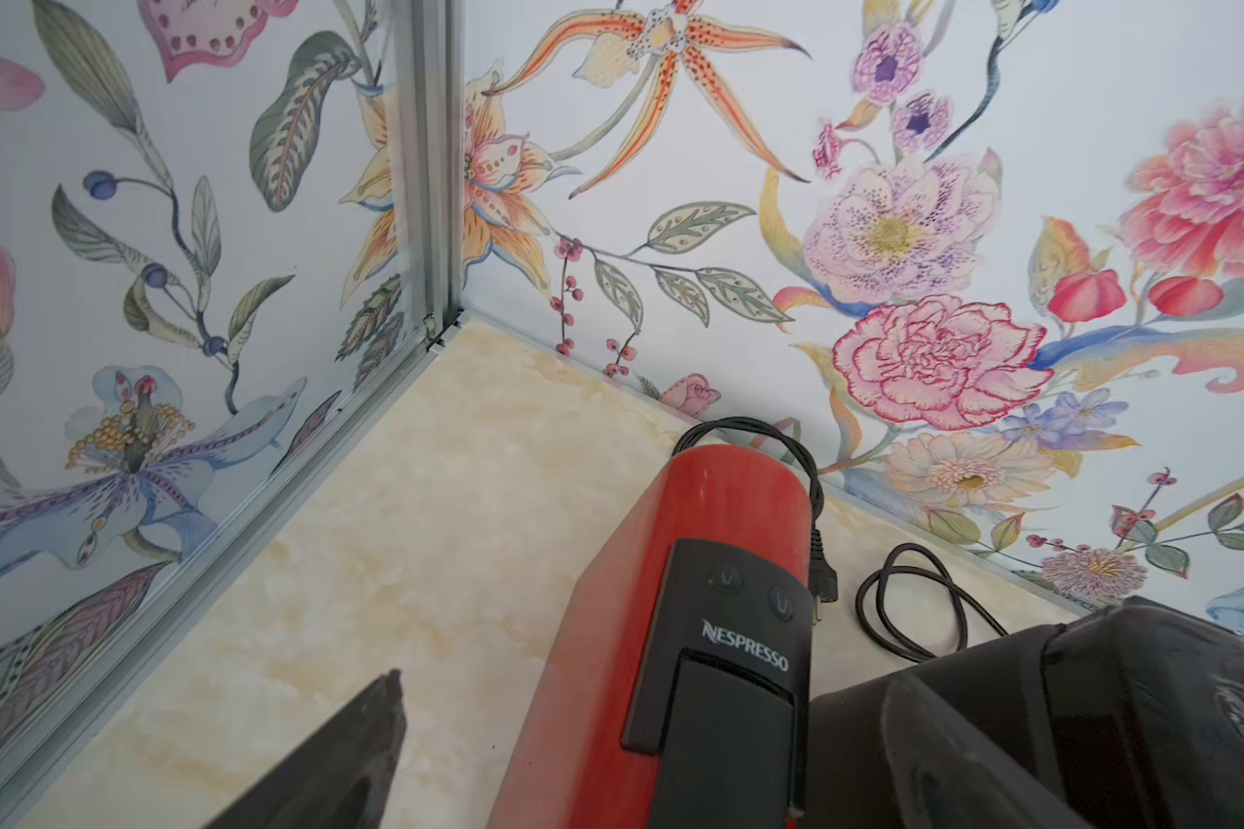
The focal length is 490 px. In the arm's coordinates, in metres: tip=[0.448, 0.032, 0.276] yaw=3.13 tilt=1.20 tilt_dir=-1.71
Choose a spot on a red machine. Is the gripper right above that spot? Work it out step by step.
Red machine: pixel (655, 769)
Spot straight below the gripper: (565, 774)
Offset right in the image ≈ 0.022 m
Offset up in the image ≈ -0.001 m
Image right, in the arm's axes = (cos(yaw), sin(yaw)) = (cos(3.13), sin(3.13)) = (-1.000, 0.012)
Image up, in the arm's axes = (-sin(yaw), cos(yaw)) = (-0.012, -1.000)
Move = offset right × image right + offset up × image up = 0.022 × (-1.000, 0.012) + (-0.001) × (-0.012, -1.000) = (-0.022, 0.001) m
Goal = tip + move = (0.448, 0.032) + (-0.022, 0.001) = (0.426, 0.033) m
Length of the move = √((-0.022)² + 0.001²) = 0.022 m
Lined up (within 0.02 m)? 0.022 ≥ 0.02, so no
